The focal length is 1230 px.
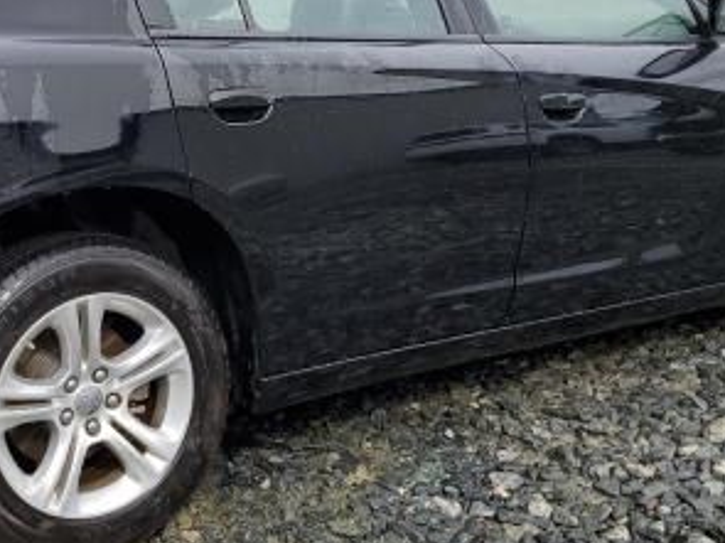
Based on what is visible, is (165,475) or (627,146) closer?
(165,475)

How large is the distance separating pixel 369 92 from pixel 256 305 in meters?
0.59

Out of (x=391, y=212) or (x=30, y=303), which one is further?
(x=391, y=212)

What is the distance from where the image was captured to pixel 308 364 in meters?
3.04

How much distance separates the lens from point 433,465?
3239mm

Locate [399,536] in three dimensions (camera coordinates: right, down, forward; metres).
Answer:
(0.08, 0.60, 2.90)

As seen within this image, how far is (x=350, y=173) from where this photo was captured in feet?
9.62

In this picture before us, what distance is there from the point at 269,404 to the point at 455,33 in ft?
3.52

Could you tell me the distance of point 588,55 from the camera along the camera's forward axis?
136 inches

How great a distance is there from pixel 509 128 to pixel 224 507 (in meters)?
1.20

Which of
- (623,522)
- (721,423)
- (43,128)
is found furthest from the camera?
(721,423)

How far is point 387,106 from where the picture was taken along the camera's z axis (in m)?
3.00

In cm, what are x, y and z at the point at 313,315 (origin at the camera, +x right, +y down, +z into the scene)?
(-12, 11, 299)

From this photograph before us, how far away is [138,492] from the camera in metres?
2.74

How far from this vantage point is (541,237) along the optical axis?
3.35 metres

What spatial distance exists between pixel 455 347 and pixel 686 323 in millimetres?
1353

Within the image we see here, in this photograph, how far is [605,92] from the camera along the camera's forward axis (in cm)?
344

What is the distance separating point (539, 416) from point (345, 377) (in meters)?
0.71

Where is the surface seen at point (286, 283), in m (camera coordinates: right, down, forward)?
(-0.18, 0.03, 2.91)

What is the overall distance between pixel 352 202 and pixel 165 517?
2.79ft

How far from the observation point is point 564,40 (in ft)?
11.3

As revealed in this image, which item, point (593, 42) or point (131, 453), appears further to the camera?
point (593, 42)

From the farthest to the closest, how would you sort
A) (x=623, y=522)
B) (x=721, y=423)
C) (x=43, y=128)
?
(x=721, y=423), (x=623, y=522), (x=43, y=128)
